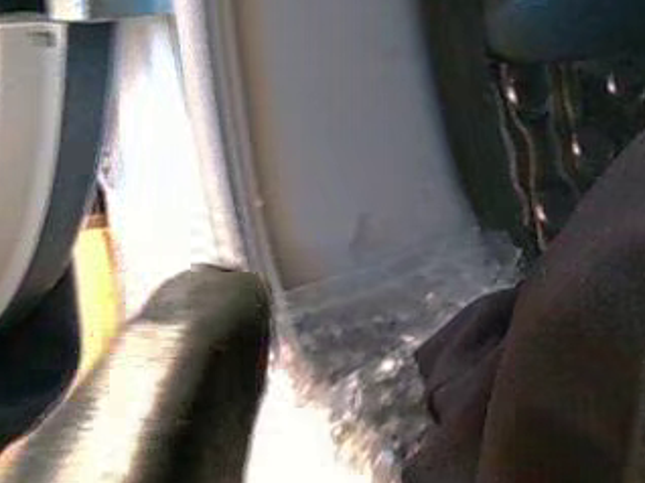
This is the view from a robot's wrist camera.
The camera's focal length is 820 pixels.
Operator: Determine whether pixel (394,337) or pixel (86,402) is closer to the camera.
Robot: Pixel (86,402).
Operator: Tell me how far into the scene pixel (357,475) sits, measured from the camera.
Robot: 15.8 cm.
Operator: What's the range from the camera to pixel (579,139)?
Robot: 36.5 cm.
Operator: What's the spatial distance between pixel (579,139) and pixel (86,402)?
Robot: 33.2 cm.
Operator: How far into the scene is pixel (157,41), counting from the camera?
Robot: 26.8 cm.
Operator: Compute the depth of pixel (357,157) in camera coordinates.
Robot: 25.5 cm.
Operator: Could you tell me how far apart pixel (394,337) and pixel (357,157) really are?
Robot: 6.8 cm.
